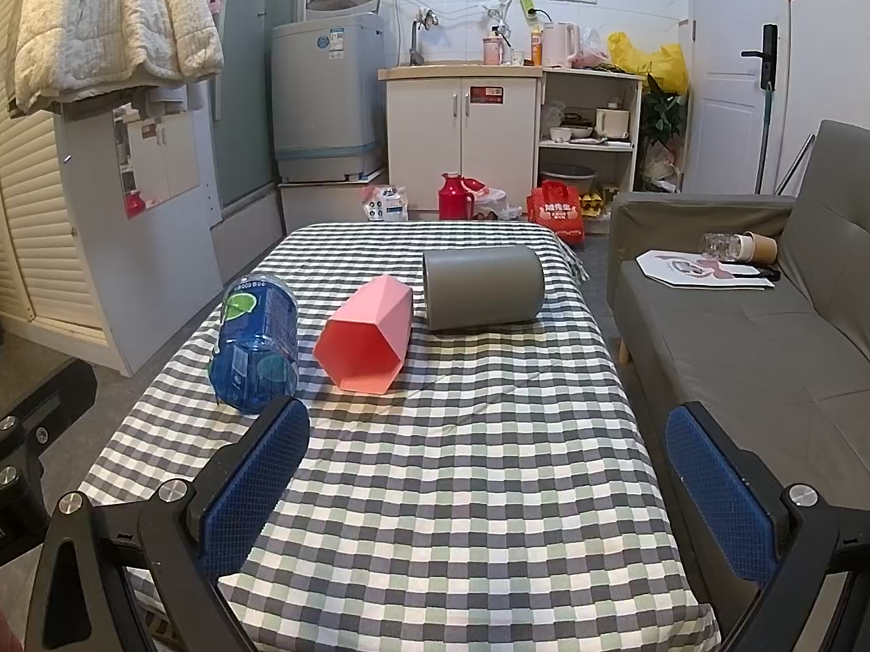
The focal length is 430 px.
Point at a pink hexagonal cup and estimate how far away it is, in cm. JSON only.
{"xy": [365, 338], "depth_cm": 29.2}
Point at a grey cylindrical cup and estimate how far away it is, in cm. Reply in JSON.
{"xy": [496, 284], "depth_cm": 36.6}
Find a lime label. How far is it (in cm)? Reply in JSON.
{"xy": [238, 303], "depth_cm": 29.2}
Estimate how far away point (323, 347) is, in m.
0.293
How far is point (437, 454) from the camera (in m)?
0.257
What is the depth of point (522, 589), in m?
0.172
